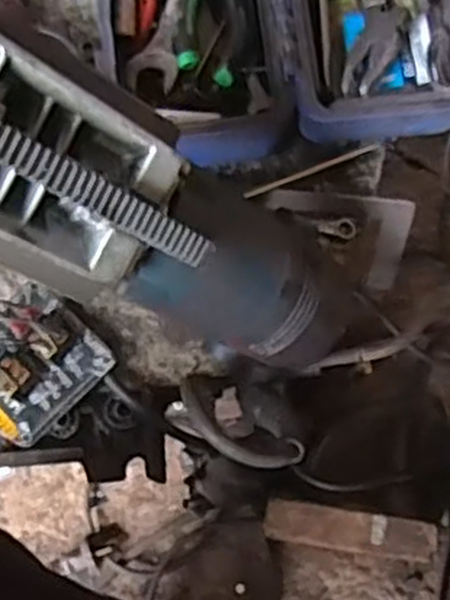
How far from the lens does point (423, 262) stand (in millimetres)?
862

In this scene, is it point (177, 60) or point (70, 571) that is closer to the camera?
point (177, 60)

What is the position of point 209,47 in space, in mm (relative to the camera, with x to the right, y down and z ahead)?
(-10, -175, 588)

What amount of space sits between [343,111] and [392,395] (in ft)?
1.227

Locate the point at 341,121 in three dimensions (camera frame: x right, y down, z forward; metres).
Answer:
(0.075, -0.113, 0.537)

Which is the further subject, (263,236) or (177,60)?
(177,60)

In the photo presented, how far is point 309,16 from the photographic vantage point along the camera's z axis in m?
0.548

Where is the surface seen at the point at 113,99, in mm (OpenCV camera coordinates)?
(-46, -83, 353)

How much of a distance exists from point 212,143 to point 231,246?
0.426ft

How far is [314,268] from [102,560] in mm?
438

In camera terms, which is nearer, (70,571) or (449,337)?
(70,571)

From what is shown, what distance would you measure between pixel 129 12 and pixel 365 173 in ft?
0.641

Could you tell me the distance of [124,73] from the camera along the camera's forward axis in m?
0.565

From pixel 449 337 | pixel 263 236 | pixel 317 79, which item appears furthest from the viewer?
pixel 449 337

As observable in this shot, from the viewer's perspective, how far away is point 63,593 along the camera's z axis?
42.9 centimetres

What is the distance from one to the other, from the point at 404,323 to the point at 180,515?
0.994ft

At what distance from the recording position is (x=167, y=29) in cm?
57.8

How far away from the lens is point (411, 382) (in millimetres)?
829

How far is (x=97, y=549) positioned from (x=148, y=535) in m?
0.052

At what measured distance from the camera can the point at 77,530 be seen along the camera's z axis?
0.812 metres

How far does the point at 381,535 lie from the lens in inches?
29.68

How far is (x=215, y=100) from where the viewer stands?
57.5cm

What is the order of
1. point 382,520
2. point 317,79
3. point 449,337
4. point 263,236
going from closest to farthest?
point 263,236
point 317,79
point 382,520
point 449,337
